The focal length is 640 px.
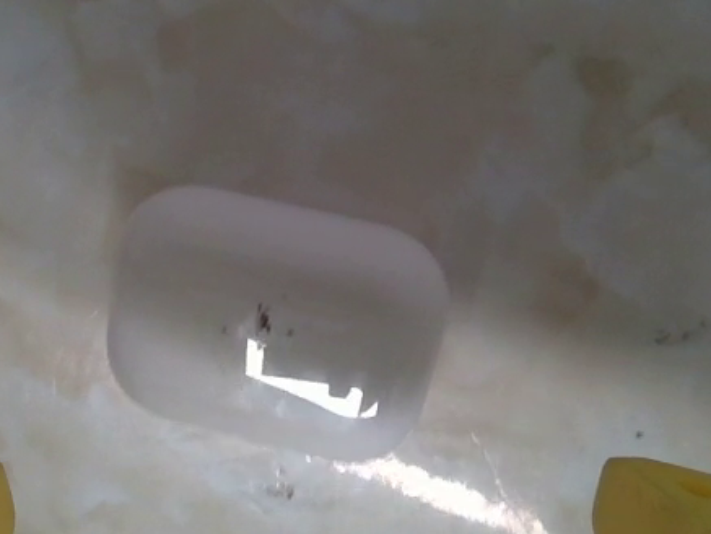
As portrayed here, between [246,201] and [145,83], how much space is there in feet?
0.097

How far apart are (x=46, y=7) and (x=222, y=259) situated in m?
0.060

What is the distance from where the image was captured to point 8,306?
131 millimetres

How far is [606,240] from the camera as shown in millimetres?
120

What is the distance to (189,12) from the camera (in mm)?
115

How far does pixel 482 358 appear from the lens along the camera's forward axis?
12.7cm

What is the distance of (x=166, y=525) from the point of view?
14.1cm

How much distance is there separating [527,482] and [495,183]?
0.199ft

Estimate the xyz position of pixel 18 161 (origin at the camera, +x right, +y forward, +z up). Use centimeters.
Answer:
(-6.8, 12.4, 2.1)

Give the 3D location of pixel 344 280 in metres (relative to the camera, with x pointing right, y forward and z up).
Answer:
(-0.002, 0.119, -0.002)

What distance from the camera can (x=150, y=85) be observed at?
11.8cm

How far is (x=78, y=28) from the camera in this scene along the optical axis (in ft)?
0.383

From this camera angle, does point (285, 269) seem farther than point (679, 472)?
Yes

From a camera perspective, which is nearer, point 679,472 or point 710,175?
point 679,472

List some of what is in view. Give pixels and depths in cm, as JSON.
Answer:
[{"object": "charging case", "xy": [275, 323], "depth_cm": 10.6}]

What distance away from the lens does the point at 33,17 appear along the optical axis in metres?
0.117

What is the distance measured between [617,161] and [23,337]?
124mm

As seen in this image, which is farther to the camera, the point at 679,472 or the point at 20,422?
the point at 20,422
